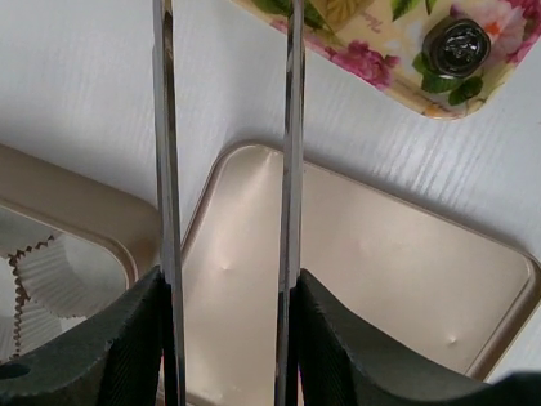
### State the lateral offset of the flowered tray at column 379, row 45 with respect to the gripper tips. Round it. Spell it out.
seven centimetres to the right

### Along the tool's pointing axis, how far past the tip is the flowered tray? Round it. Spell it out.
thirteen centimetres

